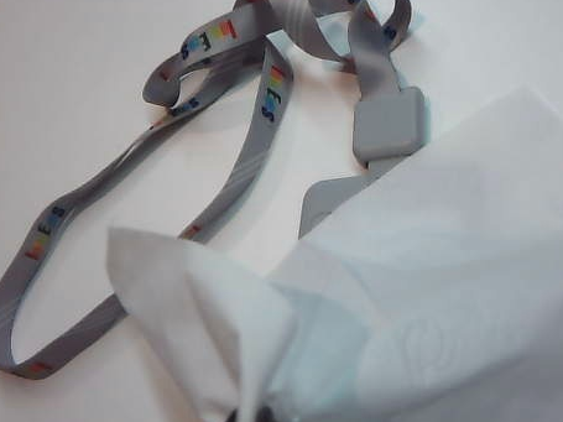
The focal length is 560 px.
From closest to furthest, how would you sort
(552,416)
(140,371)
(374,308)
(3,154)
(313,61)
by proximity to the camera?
(552,416) < (374,308) < (140,371) < (313,61) < (3,154)

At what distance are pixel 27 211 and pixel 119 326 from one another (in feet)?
0.336

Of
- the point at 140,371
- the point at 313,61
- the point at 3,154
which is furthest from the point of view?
the point at 3,154

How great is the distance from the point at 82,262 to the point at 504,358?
18.4 centimetres

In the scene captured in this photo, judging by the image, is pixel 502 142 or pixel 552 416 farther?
pixel 502 142

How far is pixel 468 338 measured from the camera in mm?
159

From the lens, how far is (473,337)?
0.159 metres

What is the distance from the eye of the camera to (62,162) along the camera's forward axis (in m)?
0.302

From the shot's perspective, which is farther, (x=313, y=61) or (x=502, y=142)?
(x=313, y=61)

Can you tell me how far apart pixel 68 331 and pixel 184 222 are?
62 mm

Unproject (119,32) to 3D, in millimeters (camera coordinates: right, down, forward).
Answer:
(-96, -106, 338)

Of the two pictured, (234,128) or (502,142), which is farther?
(234,128)

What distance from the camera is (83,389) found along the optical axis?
22.5 centimetres

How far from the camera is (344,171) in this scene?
0.217m

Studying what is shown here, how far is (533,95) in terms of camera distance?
19.6cm

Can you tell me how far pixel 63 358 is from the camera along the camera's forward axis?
0.232 m

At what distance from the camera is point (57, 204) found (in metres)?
0.270

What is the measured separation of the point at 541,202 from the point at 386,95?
69 millimetres

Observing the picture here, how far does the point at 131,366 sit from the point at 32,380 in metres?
0.050

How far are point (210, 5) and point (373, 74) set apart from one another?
5.23 inches

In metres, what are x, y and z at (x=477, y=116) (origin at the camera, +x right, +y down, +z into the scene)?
(0.070, -0.034, 0.199)

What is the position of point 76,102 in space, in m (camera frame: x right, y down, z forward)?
(-0.115, -0.061, 0.323)

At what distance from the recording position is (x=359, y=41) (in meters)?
0.220
